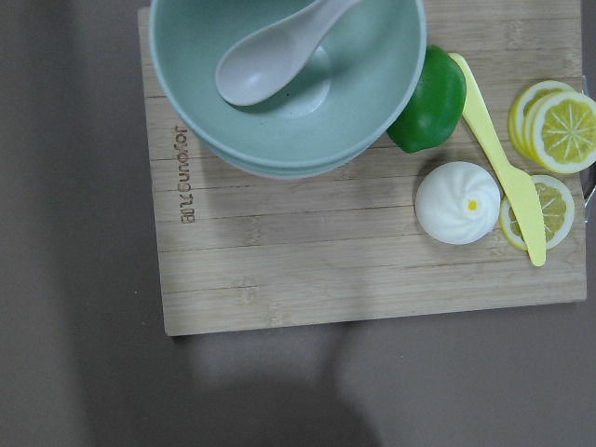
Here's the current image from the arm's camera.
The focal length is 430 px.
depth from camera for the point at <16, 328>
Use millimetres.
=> Looks like 328 mm.
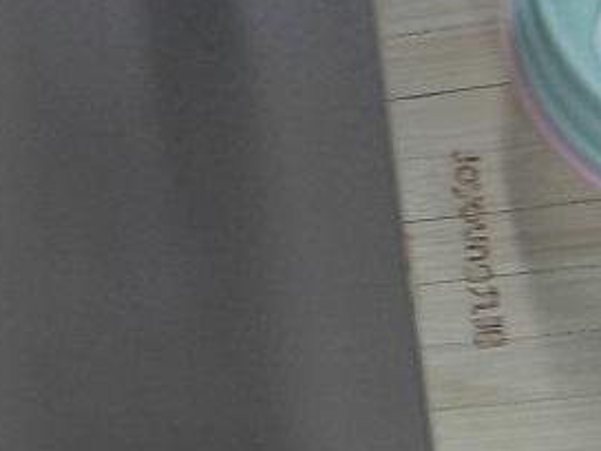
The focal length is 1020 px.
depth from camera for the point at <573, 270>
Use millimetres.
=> Looks like 366 mm.
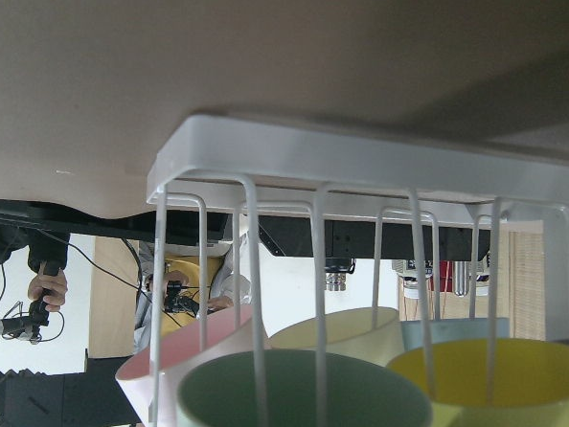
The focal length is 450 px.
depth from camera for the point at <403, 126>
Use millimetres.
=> Looks like 128 mm.
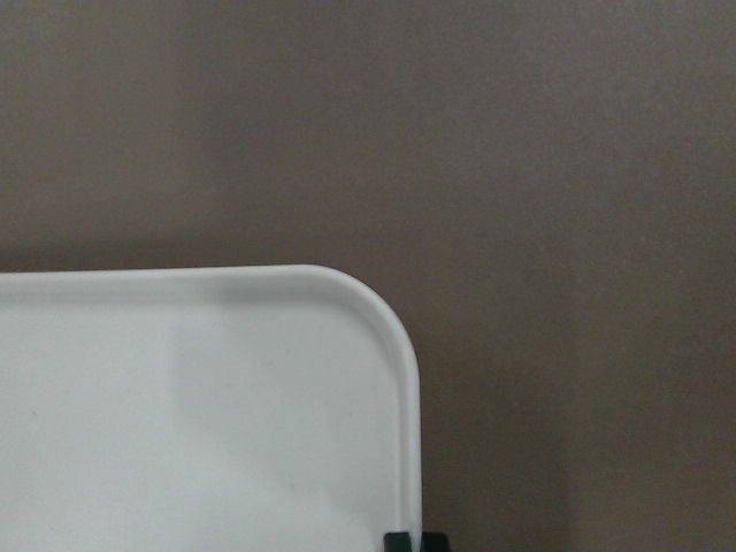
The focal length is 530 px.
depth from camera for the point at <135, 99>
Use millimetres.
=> Looks like 205 mm.
